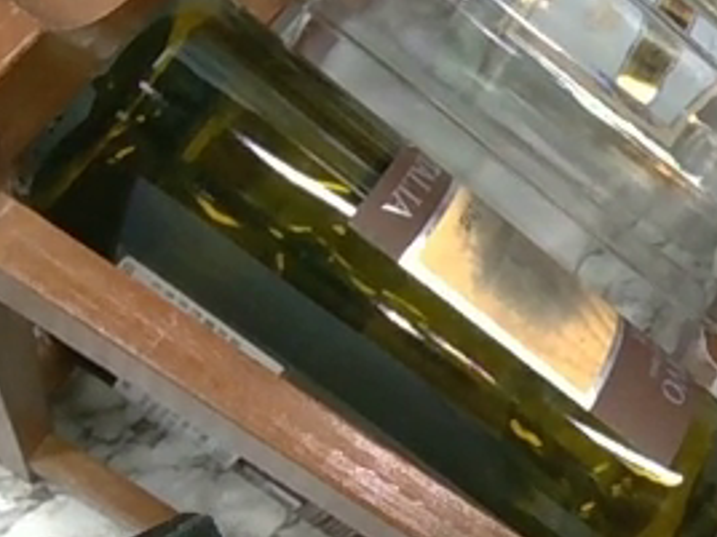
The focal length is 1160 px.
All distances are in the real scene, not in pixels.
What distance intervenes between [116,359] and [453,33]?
158mm

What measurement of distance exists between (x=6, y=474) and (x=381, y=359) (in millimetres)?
206

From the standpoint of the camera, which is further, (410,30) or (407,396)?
(410,30)

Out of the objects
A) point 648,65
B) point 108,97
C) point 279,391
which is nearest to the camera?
point 279,391

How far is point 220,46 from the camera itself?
0.942 ft

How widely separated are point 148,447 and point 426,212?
0.20 meters

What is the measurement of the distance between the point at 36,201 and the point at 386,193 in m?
0.08

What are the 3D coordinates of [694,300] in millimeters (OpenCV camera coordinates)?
(100, 9, 337)

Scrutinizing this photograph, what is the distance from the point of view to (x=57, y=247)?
0.694ft

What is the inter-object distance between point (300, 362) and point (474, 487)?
0.05 meters

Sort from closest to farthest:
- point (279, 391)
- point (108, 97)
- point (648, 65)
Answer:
point (279, 391) → point (108, 97) → point (648, 65)

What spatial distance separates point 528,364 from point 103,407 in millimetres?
216

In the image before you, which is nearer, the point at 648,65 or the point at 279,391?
the point at 279,391

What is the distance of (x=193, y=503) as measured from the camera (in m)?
0.44

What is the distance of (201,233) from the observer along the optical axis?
0.28 metres

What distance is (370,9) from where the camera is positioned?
1.112 ft

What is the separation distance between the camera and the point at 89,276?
211mm

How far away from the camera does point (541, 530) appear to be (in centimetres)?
28.8

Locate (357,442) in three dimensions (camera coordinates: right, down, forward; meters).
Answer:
(0.000, 0.032, 0.215)

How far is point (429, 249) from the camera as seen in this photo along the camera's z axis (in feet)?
0.93

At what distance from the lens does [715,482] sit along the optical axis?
29.5 centimetres

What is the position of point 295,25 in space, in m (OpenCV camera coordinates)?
(-0.015, -0.067, 0.343)
